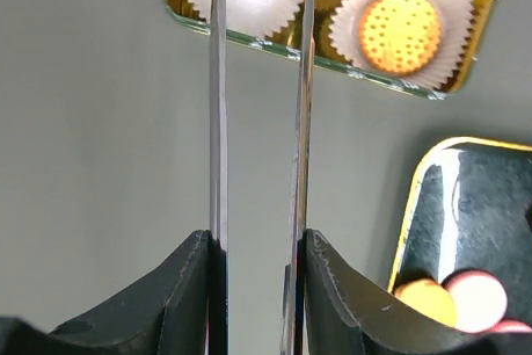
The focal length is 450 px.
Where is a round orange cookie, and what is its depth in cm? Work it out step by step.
Location: (401, 26)
Endpoints: (359, 33), (441, 33)
Size in pixels = 441 - 359 = 82 px
Physical size ≈ 4.8 cm
Distance = focal length × physical size / size in pixels = 450 × 4.8 / 82 = 26.3 cm
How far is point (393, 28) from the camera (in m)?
0.267
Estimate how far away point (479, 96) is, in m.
0.292
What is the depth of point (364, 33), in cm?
26.8
